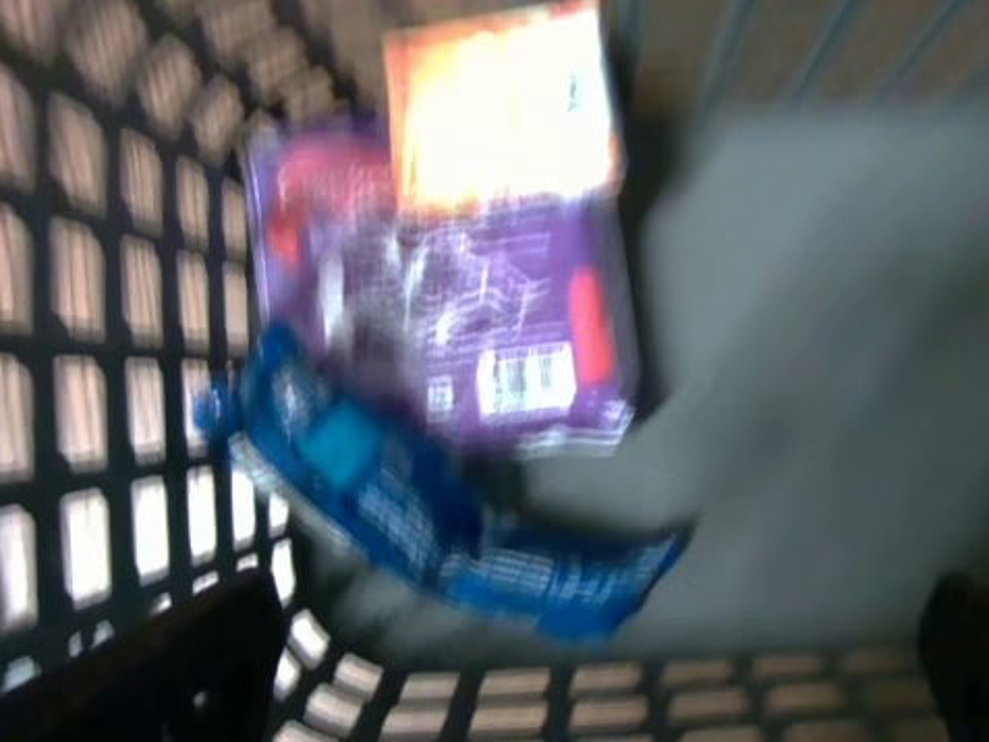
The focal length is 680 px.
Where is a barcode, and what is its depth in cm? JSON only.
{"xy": [525, 376], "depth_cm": 24.2}
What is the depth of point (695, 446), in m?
0.30
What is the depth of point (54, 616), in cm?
16.6
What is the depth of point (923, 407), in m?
0.30
